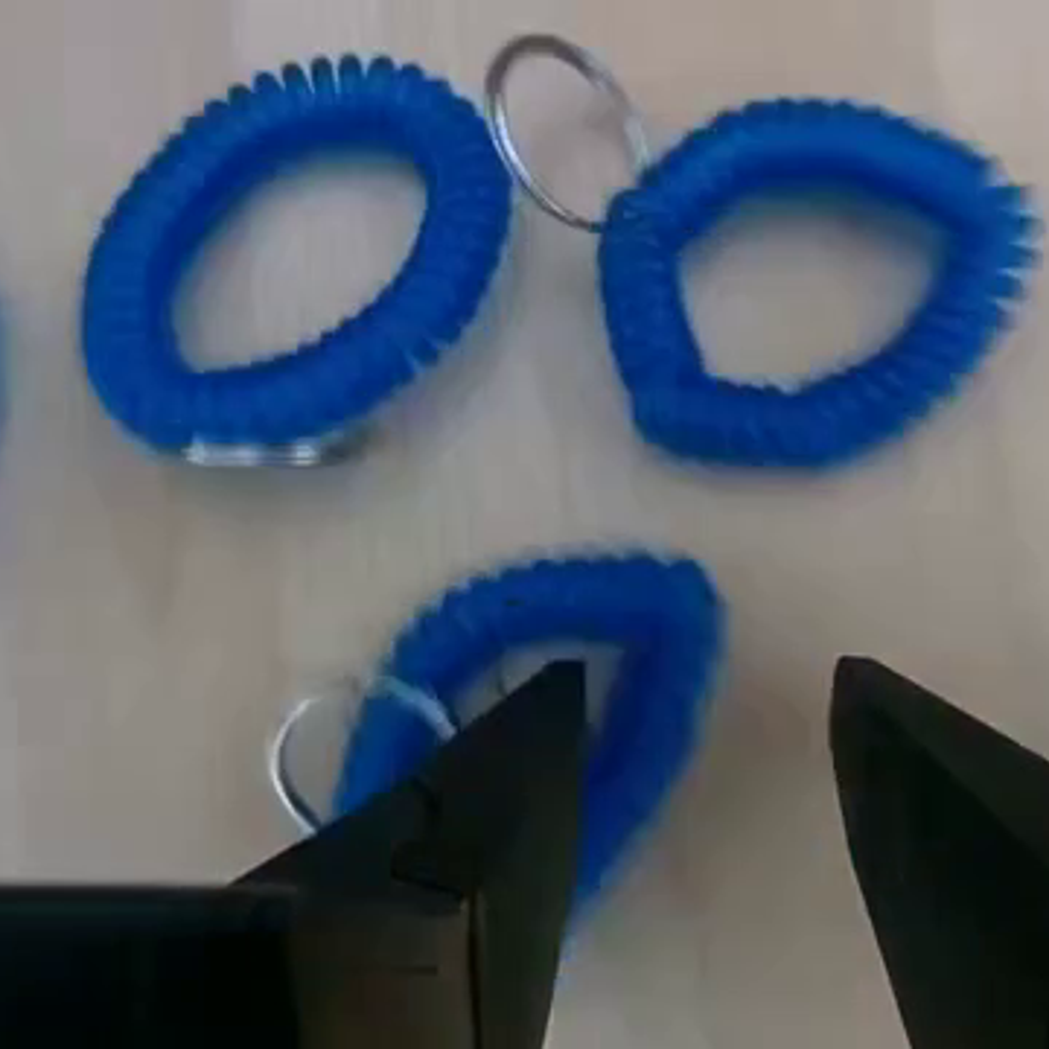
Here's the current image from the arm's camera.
Q: Trimming the picture from its right side, which would disappear sooner: the blue coil seen at column 380, row 106 or the blue coiled keychain seen at column 808, row 144?
A: the blue coiled keychain
Q: If I put my fingers on the left side of the blue coiled keychain seen at column 808, row 144, from the camera's view, are they between the blue coiled keychain seen at column 808, row 144 and the blue coil seen at column 380, row 106?
A: yes
